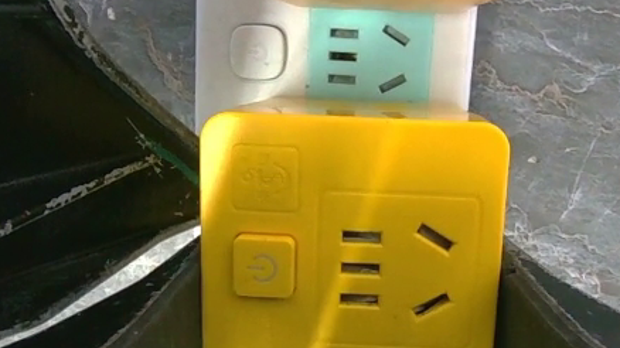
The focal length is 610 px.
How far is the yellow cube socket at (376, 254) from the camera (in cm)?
11.9
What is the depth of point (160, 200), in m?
0.15
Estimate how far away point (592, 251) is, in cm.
20.9
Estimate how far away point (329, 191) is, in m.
0.12
